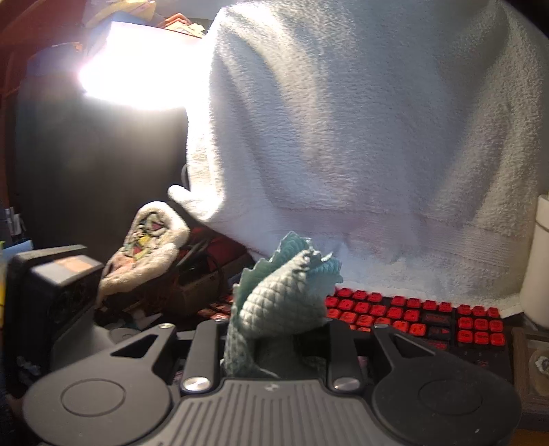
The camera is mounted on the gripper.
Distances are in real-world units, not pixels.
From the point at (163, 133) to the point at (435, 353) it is fifty centimetres.
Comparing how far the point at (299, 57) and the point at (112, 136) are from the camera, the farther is the point at (112, 136).
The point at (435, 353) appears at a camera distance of six centimetres.
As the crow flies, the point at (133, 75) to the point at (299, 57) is thirty-one centimetres.
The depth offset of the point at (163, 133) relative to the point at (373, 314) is sixteen centimetres.
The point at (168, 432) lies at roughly four centimetres from the camera.
